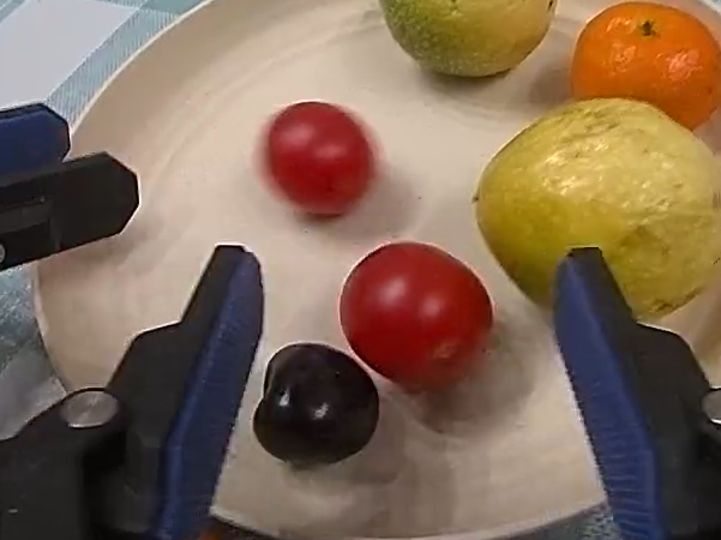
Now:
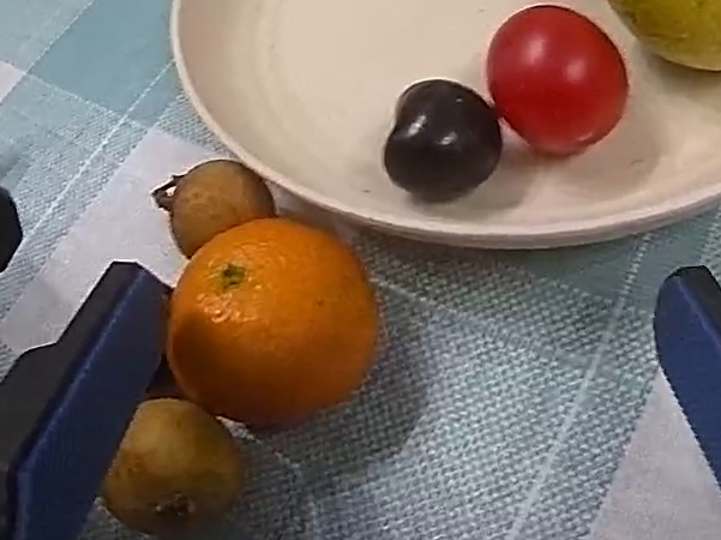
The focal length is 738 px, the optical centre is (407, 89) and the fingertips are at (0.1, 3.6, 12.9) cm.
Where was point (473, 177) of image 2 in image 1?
[346, 444]
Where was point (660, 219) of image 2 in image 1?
[526, 532]
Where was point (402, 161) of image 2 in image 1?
[273, 431]
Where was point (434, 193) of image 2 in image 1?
[306, 462]
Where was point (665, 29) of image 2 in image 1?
[556, 299]
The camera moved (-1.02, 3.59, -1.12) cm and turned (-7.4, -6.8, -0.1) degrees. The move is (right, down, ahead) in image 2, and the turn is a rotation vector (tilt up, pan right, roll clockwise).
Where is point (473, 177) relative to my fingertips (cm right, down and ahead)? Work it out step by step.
Match in image 1: (346, 444)
Lens distortion: too large to triangulate
Depth by eye ≈ 15.0 cm
Right of the camera = (x − centre x) × depth ÷ focal length = (473 − 407) × 15.0 ÷ 738 = 1.3 cm
Down from the camera = (y − centre y) × depth ÷ focal length = (177 − 89) × 15.0 ÷ 738 = 1.8 cm
Offset = (right, down, depth) − fingertips = (1.3, 1.8, 15.0) − (0.1, 3.6, 12.9) = (1.2, -1.8, 2.1) cm
Would closing now pinch that exact spot? no
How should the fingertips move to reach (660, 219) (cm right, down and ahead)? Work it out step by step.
Match in image 1: (526, 532)
Lens distortion: too large to triangulate
Depth by eye ≈ 12.0 cm
Right of the camera ≈ 4.3 cm
Down from the camera ≈ 2.2 cm
Offset = (right, down, depth) − fingertips = (4.3, 2.2, 12.0) − (0.1, 3.6, 12.9) = (4.2, -1.4, -0.9) cm
Would closing now pinch that exact spot? maybe
